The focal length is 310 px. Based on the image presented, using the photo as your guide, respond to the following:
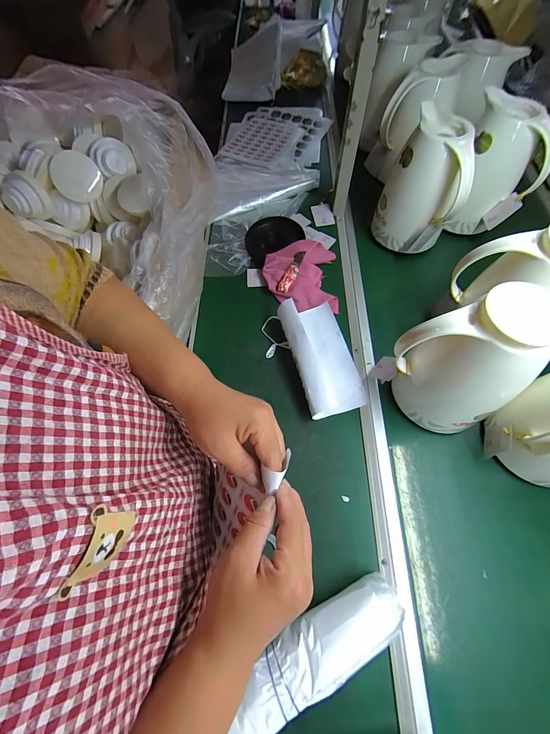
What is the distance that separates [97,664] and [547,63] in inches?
71.33

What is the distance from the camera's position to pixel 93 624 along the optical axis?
6.80 inches

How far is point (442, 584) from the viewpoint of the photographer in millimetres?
450

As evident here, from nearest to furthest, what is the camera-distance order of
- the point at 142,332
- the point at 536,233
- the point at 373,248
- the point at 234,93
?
1. the point at 142,332
2. the point at 536,233
3. the point at 373,248
4. the point at 234,93

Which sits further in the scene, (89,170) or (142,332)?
(89,170)

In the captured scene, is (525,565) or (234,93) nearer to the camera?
(525,565)

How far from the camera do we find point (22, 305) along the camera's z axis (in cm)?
19.1

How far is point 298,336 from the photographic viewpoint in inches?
22.66

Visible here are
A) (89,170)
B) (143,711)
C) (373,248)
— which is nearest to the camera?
(143,711)

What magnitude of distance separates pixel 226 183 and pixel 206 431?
2.629 feet

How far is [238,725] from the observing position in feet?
1.137

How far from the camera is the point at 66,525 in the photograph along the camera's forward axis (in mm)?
153

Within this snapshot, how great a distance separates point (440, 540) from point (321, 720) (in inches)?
11.06

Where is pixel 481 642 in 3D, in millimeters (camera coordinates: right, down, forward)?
(285, 380, 422)

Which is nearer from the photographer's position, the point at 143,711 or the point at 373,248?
the point at 143,711

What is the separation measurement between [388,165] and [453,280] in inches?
18.52

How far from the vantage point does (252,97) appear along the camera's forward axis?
1.042 metres

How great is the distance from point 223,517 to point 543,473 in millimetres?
487

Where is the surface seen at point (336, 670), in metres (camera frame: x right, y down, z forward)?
(0.076, 0.377, 0.379)

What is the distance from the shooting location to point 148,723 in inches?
7.75

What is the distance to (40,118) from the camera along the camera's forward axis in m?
0.655

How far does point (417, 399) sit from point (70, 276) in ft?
1.682

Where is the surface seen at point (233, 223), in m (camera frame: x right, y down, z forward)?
(-0.107, -0.373, 0.796)
